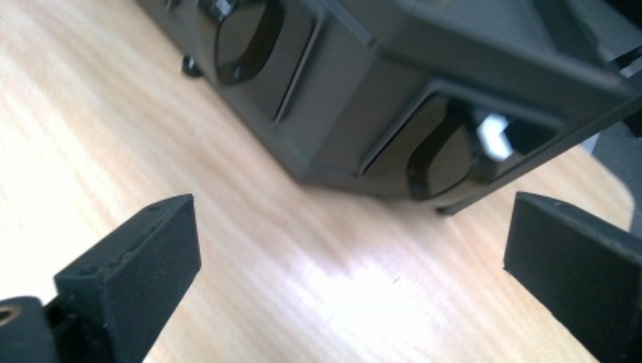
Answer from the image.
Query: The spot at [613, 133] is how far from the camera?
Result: 160.8cm
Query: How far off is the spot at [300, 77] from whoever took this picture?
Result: 16.8cm
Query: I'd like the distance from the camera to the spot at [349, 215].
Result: 24.6cm
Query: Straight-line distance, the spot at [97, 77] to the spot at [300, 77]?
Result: 15.7cm
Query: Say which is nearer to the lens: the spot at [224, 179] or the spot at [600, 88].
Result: the spot at [600, 88]
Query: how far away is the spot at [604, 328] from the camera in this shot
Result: 6.5cm
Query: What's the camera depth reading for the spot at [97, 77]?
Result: 22.6cm
